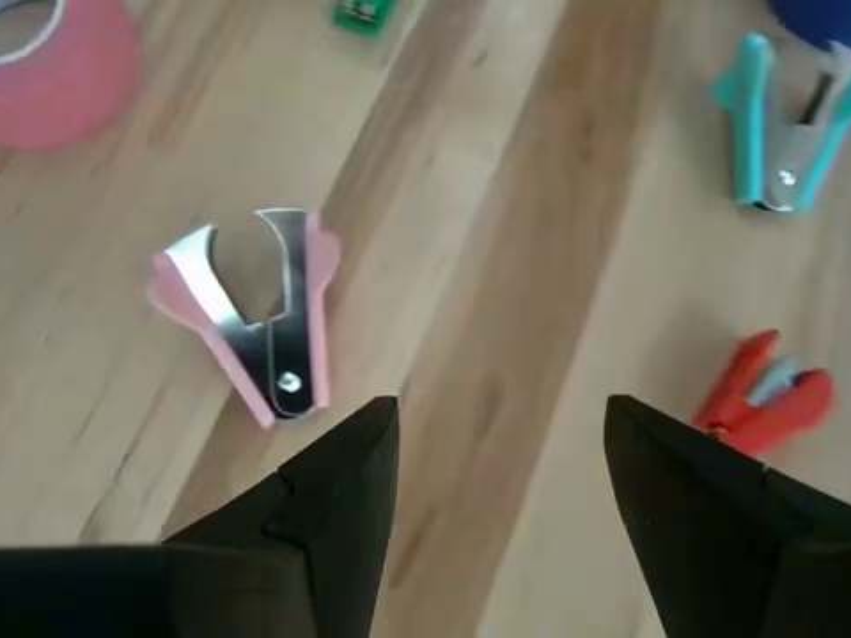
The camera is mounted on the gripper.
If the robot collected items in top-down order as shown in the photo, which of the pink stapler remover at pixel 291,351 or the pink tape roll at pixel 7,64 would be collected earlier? the pink tape roll
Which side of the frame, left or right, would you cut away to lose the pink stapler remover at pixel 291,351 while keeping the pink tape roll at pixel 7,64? right
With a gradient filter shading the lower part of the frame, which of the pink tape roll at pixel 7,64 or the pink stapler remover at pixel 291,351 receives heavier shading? the pink stapler remover
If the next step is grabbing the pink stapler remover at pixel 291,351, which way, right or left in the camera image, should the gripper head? left
